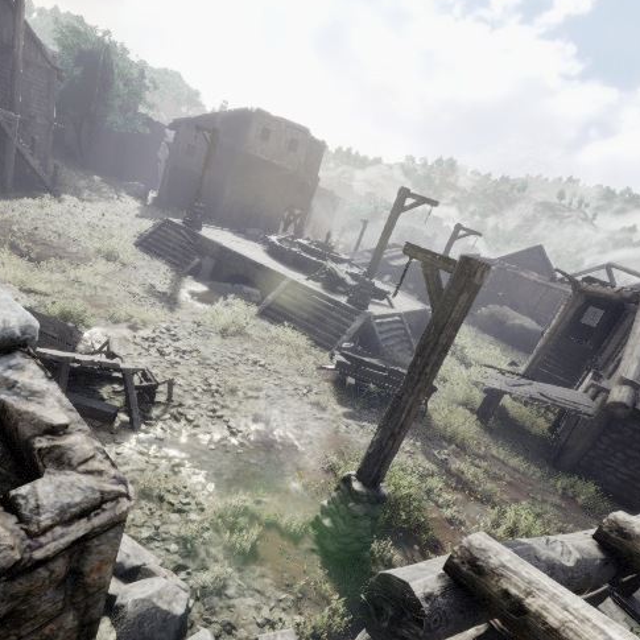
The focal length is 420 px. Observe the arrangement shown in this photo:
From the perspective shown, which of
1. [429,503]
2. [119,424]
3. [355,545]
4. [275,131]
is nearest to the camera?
[355,545]

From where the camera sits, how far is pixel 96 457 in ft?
4.84

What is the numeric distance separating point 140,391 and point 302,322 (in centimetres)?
852

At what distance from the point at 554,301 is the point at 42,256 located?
4054 centimetres

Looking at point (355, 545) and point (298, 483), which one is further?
point (298, 483)

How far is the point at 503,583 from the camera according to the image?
2.83m

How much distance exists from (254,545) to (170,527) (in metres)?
1.24

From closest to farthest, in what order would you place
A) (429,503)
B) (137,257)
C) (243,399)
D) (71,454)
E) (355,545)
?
(71,454), (355,545), (429,503), (243,399), (137,257)

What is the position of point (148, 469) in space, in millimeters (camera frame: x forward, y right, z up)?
(6602, -2833, -2458)

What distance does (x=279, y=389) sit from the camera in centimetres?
1117

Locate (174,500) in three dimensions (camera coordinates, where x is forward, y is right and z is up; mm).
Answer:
(6150, -2233, -2774)

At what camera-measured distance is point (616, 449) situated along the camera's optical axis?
1282 cm

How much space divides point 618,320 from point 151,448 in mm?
21342

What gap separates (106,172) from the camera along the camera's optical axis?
139 ft

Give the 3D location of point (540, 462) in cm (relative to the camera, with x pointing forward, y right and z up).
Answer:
(1315, 662, -436)

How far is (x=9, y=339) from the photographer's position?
1.69 m

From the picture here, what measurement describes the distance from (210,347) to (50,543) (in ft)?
36.6

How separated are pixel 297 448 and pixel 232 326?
6.38 metres

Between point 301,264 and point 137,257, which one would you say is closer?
point 137,257

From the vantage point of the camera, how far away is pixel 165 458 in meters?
6.99

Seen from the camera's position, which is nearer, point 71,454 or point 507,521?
point 71,454

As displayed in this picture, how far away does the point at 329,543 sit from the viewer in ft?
20.7

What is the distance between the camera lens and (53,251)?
1555 centimetres
